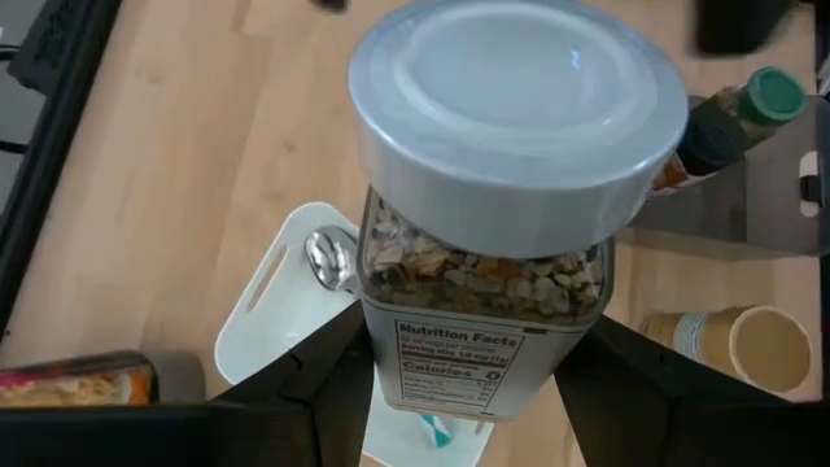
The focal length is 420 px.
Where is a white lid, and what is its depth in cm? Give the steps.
Location: (514, 91)
Opposite edges: (354, 100), (685, 100)
Size in pixels = 685 - 354 = 331 px
Real size ≈ 4.1 cm
Depth = focal length * real size / size in pixels = 420 * 4.1 / 331 = 5.2 cm
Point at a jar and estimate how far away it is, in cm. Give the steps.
Location: (480, 318)
Opposite edges: (363, 294), (578, 338)
Size in pixels = sqrt((578 - 363)^2 + (338 - 294)^2) = 219 px
Real size ≈ 3.6 cm
Depth = focal length * real size / size in pixels = 420 * 3.6 / 219 = 6.9 cm
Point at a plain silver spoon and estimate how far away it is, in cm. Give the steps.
Location: (330, 241)
Opposite edges: (329, 226), (333, 289)
Size in pixels = sqrt((333 - 329)^2 + (289 - 226)^2) = 63 px
Real size ≈ 5.2 cm
Depth = focal length * real size / size in pixels = 420 * 5.2 / 63 = 34.7 cm
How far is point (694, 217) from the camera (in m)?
0.370
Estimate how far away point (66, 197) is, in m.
0.377
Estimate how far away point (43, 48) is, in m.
0.388
